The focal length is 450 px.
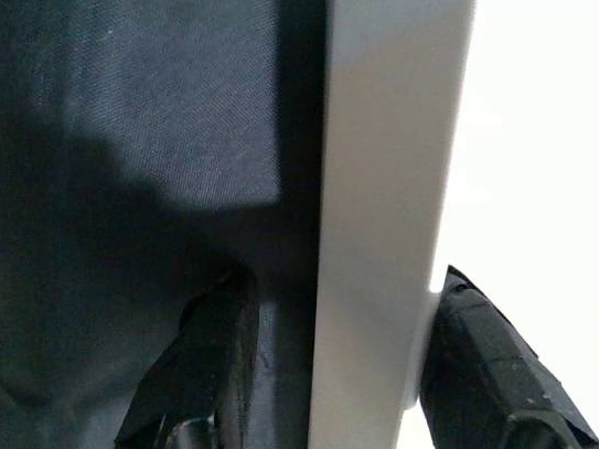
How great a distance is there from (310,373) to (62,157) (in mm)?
74

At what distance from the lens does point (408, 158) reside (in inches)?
2.70

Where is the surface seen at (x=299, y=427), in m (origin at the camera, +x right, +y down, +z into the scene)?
(0.000, 0.053, 0.118)

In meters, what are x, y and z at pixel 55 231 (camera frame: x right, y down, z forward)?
(-0.047, 0.001, 0.086)

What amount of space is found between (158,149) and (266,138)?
0.022m

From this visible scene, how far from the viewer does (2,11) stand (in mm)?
78

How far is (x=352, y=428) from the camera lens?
9.3 cm

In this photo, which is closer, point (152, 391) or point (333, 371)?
point (152, 391)

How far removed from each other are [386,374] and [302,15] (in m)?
0.071

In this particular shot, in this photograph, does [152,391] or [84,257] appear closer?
[152,391]

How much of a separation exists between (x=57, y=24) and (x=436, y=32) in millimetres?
64

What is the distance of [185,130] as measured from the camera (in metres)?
0.091

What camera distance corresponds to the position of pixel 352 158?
0.264 feet

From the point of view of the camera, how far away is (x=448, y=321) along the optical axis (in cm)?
7.2

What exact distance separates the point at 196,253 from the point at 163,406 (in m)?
0.040

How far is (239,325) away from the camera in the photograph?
7.6 cm

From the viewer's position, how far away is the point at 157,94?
8.8 cm

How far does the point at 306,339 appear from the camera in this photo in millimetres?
108

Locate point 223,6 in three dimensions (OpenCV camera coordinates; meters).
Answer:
(-0.015, -0.042, 0.088)
